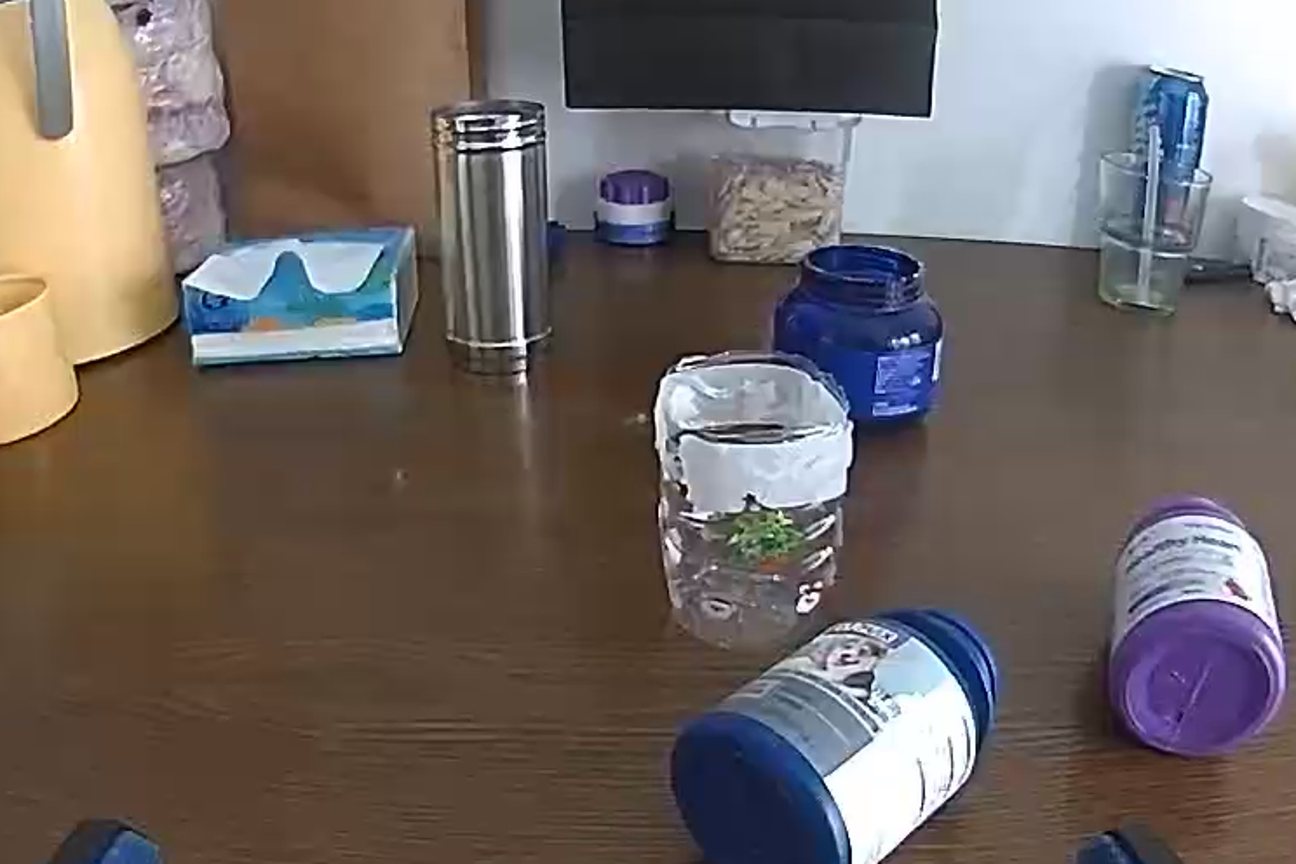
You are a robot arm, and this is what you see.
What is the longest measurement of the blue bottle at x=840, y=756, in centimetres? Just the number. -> 10.1
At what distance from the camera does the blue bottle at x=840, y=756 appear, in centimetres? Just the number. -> 26.1
